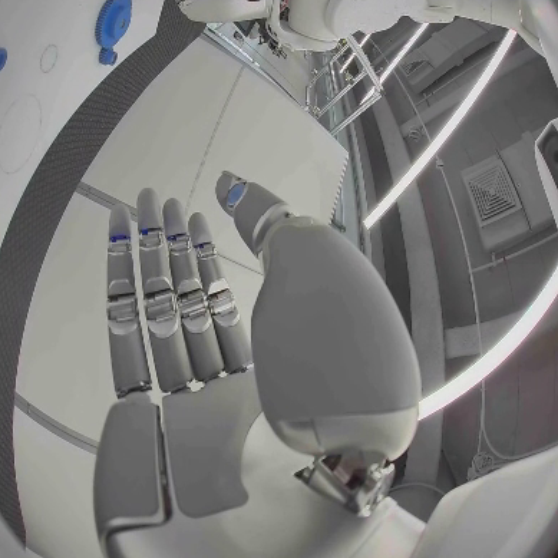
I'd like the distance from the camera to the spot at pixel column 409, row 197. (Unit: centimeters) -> 213.0
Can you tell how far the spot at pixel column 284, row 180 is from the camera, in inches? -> 41.5
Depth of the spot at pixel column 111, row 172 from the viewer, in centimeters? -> 61.4
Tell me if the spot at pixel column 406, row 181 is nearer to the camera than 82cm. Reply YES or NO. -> NO
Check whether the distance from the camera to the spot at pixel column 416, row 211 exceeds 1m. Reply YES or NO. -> YES
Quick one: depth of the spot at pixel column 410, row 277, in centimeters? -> 199.9
